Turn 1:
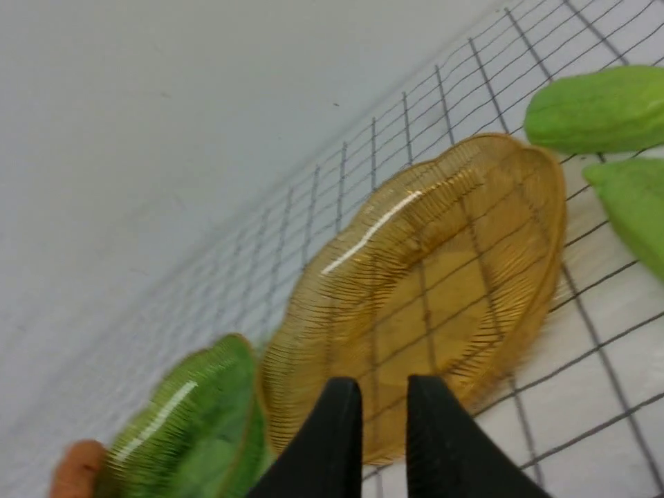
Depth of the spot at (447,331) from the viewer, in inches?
about 15.2 in
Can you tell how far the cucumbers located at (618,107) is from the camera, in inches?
about 13.5 in
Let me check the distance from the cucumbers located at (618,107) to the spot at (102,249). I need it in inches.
about 29.5 in
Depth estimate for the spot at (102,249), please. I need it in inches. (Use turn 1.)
about 35.8 in
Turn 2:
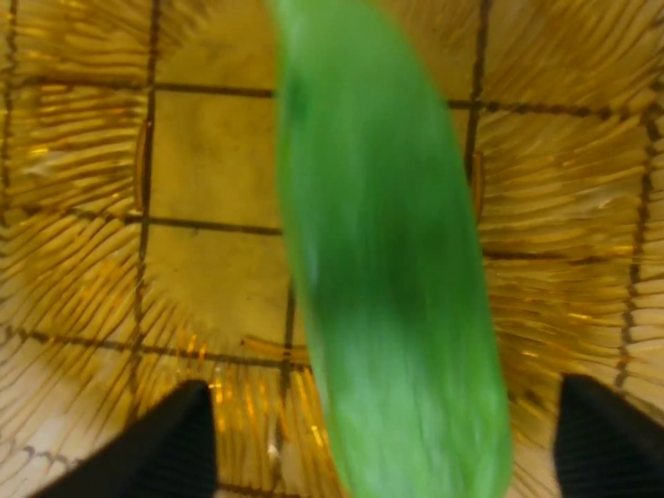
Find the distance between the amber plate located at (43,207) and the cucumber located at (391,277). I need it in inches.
about 4.3 in
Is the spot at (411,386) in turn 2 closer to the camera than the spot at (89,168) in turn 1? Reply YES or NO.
YES
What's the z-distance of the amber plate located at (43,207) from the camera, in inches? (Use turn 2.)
about 7.7 in
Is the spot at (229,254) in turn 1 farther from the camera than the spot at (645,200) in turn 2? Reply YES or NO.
YES
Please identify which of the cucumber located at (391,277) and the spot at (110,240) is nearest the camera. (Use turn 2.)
the cucumber located at (391,277)
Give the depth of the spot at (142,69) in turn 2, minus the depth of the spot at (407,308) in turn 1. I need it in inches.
-9.7 in
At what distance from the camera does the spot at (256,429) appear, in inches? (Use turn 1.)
about 16.9 in
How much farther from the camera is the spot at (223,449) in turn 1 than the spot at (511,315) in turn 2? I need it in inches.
13.3 in
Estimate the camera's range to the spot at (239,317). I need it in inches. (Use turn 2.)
about 7.3 in
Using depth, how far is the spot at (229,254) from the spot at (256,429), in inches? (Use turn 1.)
about 16.6 in
